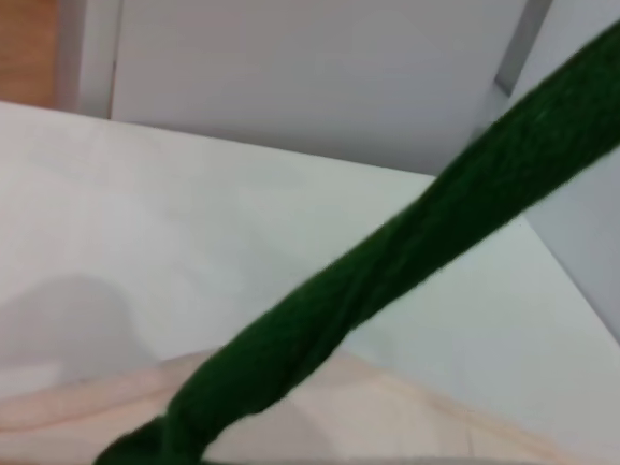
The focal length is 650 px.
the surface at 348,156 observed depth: 680mm.
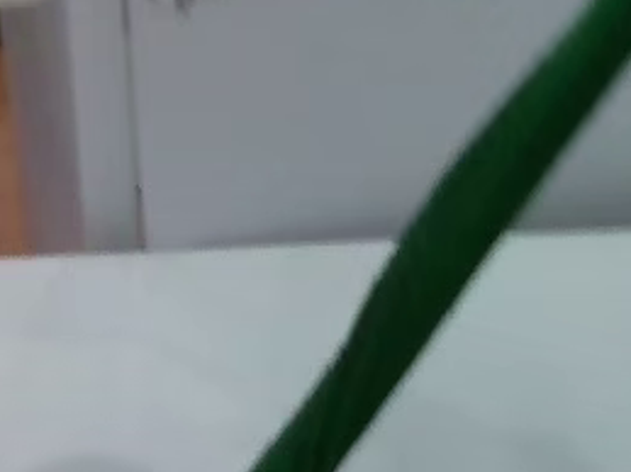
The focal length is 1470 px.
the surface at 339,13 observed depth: 770mm.
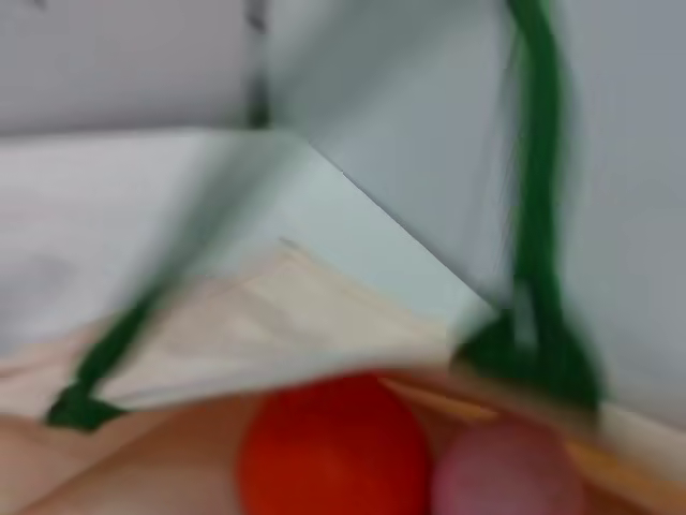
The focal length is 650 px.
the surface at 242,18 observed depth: 693mm.
